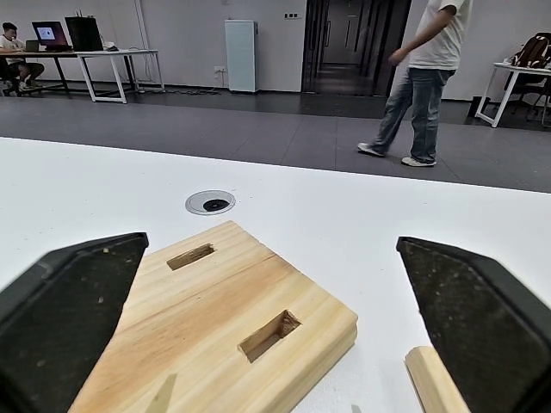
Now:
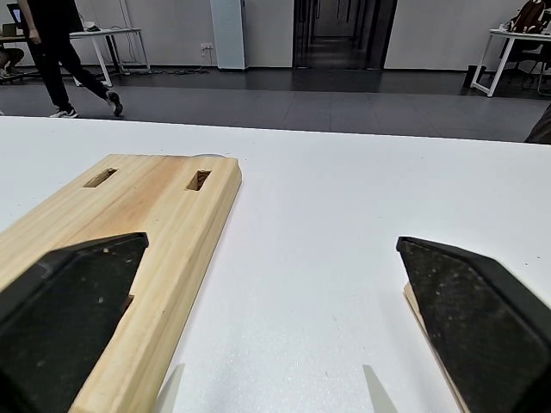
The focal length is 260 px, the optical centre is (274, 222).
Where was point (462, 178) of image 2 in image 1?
[465, 229]
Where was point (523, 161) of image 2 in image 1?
[526, 212]
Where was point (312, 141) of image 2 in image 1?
[318, 181]
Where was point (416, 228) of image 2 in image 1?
hidden
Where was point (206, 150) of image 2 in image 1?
[214, 186]
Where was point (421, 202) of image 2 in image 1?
hidden
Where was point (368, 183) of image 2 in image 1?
[371, 231]
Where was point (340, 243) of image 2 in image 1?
[342, 298]
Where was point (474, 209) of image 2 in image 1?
hidden
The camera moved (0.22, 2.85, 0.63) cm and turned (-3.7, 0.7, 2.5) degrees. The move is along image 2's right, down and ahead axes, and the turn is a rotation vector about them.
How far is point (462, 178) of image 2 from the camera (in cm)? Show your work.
In image 1: (465, 229)
Lens distortion: small
Without the rotation = (465, 229) rotated by (3.7, -0.7, -2.5) degrees = (460, 204)
Disparity in y = 204 − 178 = 26 px
Pixels from centre = 204 − 222 = -18 px
Depth = (focal length × move down − pixels from centre × move ahead) / disparity = (260 × 2.85 − (-18) × 0.63) / 26 = (741 − (-11.34)) / 26 = 752.34 / 26 = 28.9 cm
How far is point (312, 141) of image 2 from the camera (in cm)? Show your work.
In image 1: (318, 181)
Lens distortion: small
Without the rotation = (318, 181) rotated by (3.7, -0.7, -2.5) degrees = (313, 162)
Disparity in y = 162 − 141 = 21 px
Pixels from centre = 162 − 222 = -60 px
Depth = (focal length × move down − pixels from centre × move ahead) / disparity = (260 × 2.85 − (-60) × 0.63) / 21 = (741 − (-37.8)) / 21 = 778.8 / 21 = 37.1 cm
